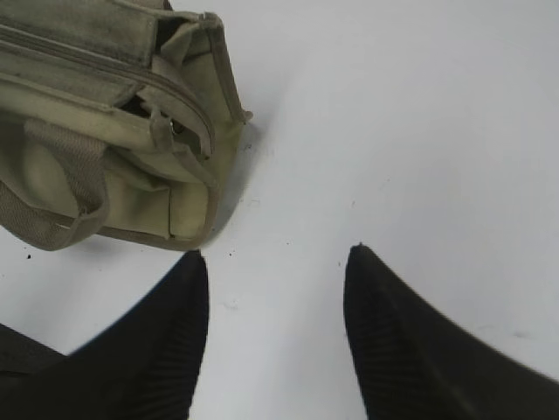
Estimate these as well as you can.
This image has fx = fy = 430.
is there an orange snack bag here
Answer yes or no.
no
